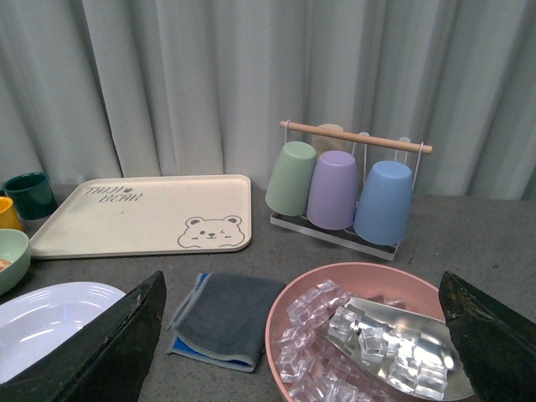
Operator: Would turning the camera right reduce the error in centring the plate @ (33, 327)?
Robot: no
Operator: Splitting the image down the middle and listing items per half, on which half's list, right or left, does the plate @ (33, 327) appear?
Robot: left
